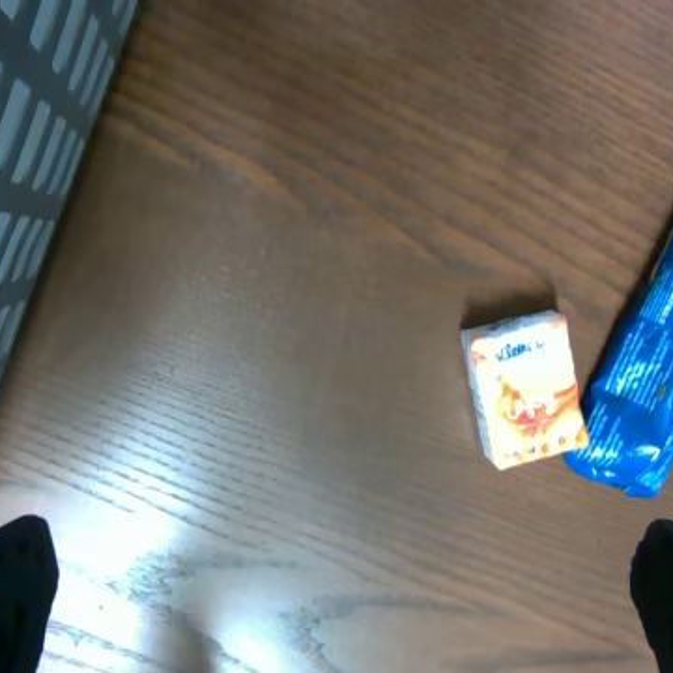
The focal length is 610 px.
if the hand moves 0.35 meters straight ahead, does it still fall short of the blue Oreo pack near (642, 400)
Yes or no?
no
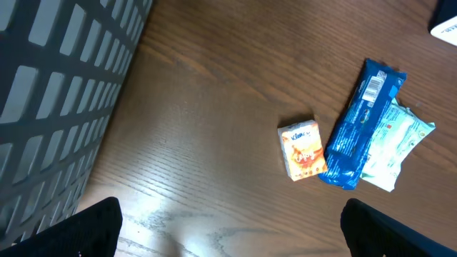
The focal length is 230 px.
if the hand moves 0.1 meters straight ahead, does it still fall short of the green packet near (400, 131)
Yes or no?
yes
